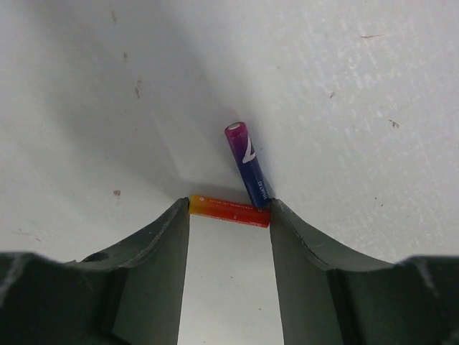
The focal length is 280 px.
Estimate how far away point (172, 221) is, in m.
0.111
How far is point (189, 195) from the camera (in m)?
0.152
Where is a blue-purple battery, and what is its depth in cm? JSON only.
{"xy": [237, 132], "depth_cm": 12.9}
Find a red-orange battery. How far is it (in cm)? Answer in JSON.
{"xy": [206, 206], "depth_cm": 14.9}
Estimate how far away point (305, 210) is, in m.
0.153
